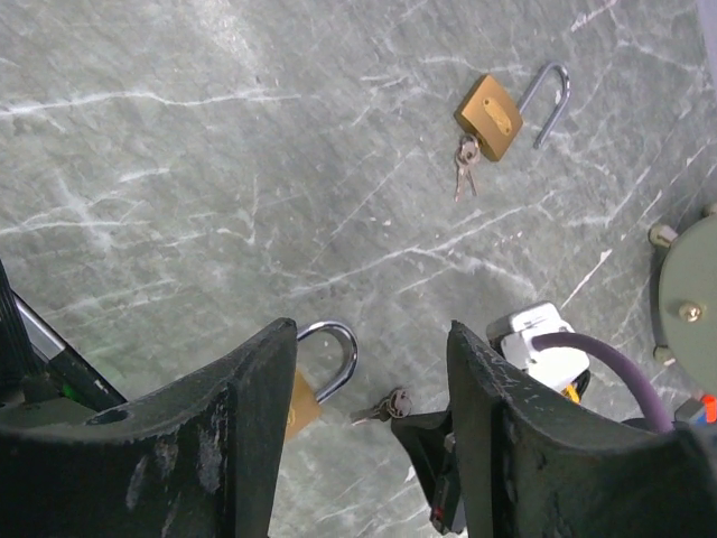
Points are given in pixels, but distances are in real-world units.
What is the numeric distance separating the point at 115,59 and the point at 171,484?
10.99 inches

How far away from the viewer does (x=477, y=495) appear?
9.5 cm

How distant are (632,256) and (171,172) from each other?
48.9 centimetres

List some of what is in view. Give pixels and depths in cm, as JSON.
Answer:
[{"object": "open padlock", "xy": [492, 112], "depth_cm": 39.2}, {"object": "table", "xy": [142, 168], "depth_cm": 29.0}]

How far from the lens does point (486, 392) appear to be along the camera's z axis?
0.088 metres

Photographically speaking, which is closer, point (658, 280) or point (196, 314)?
point (196, 314)

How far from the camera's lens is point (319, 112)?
1.104 ft

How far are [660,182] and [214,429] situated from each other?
2.010 feet

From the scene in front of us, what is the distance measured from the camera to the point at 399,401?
1.293 feet

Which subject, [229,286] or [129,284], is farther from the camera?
[229,286]

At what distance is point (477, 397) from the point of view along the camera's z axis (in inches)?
3.78

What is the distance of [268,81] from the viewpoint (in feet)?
1.042

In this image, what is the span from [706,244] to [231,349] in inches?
18.69

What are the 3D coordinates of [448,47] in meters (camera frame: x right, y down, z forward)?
(0.072, -0.176, 0.381)

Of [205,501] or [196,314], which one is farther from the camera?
[196,314]

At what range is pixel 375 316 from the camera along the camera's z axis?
37.7 centimetres

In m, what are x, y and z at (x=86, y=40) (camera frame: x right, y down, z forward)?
(-0.146, -0.123, 0.270)

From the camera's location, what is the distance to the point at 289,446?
1.165 feet
